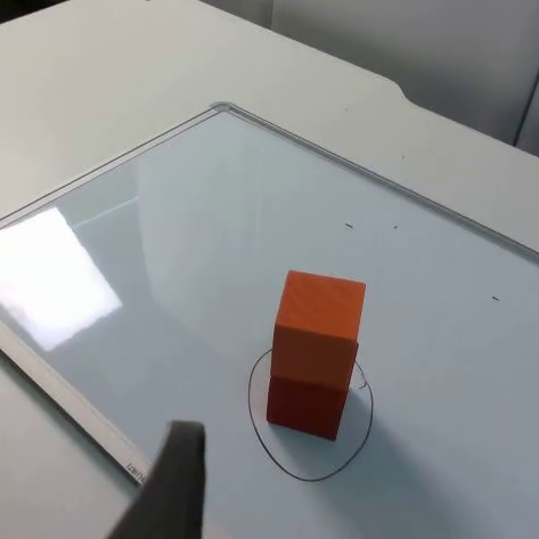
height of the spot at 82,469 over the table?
Its height is 0.00 m.
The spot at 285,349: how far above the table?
It's 0.09 m up.
